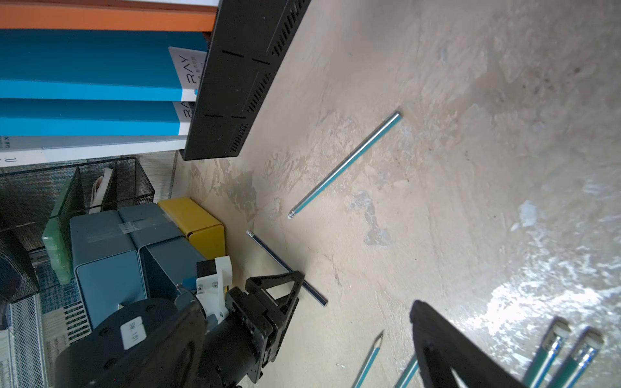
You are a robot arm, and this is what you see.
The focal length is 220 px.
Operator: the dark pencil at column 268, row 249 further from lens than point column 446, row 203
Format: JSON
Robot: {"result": true}
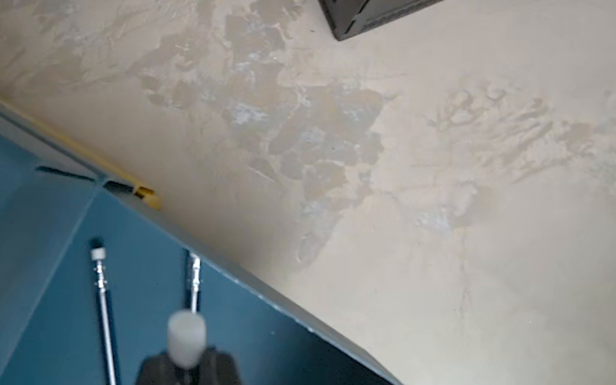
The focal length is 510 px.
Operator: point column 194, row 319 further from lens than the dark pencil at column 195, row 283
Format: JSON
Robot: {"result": false}
